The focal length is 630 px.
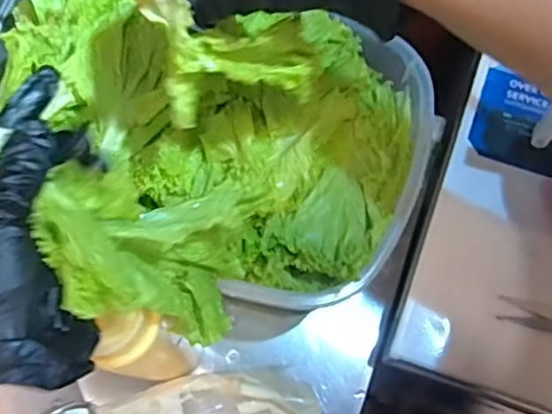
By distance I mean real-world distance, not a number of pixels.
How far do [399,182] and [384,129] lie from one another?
0.052m

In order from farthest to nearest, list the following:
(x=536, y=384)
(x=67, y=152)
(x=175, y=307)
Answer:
(x=536, y=384) > (x=175, y=307) > (x=67, y=152)

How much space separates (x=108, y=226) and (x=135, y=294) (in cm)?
4.2

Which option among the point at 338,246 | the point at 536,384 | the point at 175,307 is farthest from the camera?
the point at 536,384

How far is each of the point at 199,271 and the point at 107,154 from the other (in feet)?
0.369

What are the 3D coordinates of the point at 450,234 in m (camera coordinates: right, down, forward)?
(0.163, 0.026, 0.581)

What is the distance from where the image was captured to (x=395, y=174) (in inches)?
20.30

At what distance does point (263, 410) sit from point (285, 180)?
22.8cm

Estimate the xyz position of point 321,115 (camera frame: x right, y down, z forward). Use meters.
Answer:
(0.035, -0.070, 0.483)

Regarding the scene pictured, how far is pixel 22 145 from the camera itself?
32.0cm

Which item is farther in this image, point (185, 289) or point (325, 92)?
point (325, 92)

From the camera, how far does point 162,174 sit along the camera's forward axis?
454mm

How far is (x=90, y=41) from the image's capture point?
18.34 inches

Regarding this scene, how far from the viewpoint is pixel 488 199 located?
1.926 feet

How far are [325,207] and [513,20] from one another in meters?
0.214

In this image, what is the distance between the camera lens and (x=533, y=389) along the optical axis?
1.780 ft

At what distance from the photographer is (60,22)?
49.7 cm

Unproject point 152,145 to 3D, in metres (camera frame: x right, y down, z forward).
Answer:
(-0.089, -0.044, 0.461)

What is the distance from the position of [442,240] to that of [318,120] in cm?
18.5

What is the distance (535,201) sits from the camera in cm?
58.4

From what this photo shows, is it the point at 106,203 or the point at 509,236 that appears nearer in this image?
the point at 106,203

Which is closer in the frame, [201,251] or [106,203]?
[106,203]

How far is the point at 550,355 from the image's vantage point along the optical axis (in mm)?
547
